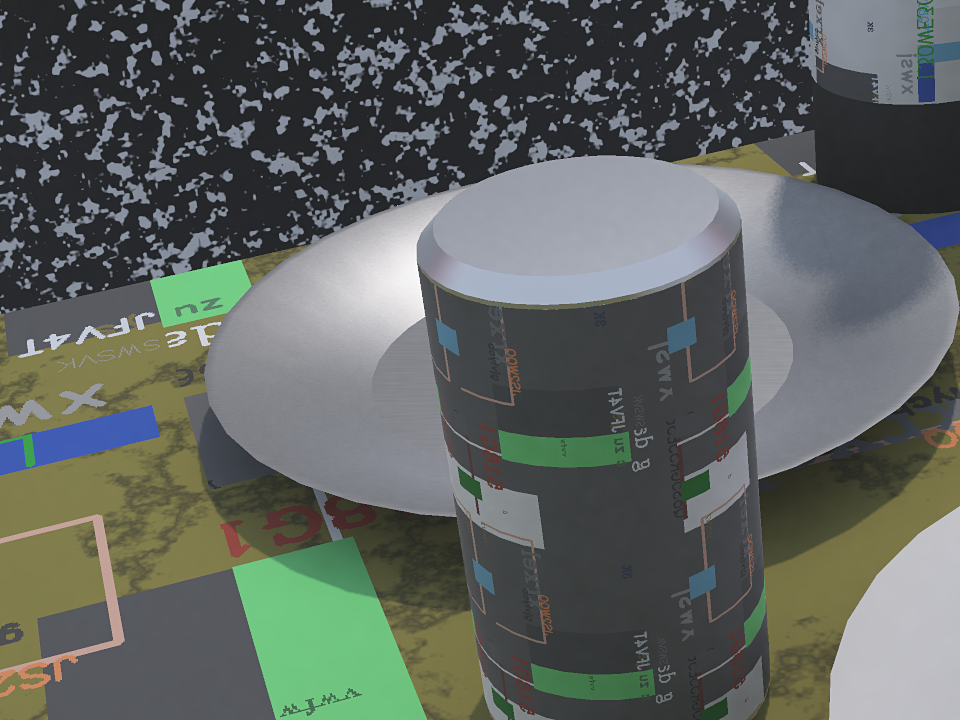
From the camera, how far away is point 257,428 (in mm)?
530

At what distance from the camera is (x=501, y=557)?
1.279 feet

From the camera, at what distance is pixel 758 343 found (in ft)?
1.859

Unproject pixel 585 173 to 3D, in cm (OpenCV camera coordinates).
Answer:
(2.2, -3.9, 39.6)

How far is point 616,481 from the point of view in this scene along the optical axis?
1.215ft

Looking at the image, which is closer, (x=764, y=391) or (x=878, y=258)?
(x=764, y=391)

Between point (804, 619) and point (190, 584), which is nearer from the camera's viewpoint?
point (804, 619)

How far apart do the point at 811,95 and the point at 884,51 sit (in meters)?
0.417

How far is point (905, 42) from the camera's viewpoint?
2.013 ft

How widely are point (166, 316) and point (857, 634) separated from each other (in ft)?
1.003

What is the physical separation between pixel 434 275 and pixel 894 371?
192 mm

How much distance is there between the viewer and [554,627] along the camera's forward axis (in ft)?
1.281

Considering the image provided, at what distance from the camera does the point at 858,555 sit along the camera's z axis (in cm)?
47.2

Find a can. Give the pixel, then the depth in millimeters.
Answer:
[601, 439], 366 millimeters

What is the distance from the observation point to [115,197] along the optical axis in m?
0.949

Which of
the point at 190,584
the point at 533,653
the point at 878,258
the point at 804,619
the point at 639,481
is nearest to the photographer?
the point at 639,481

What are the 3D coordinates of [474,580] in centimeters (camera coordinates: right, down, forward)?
(-0.1, 4.8, 40.6)

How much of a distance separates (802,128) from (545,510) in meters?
0.700
